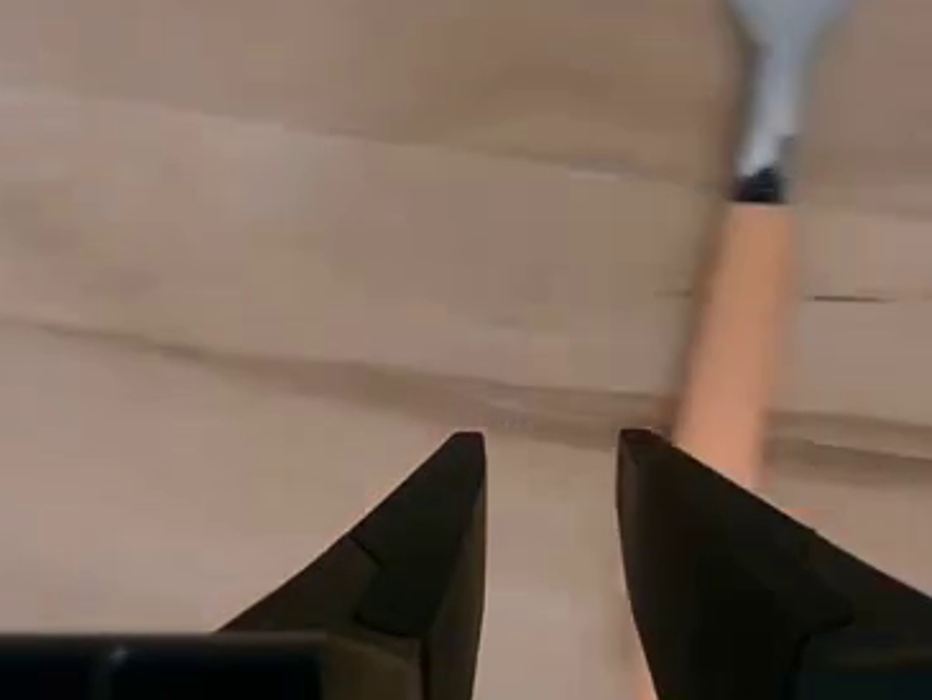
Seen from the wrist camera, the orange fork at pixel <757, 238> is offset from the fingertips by 1.6 inches right.
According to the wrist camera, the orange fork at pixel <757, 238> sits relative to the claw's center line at 0.6 inches up.
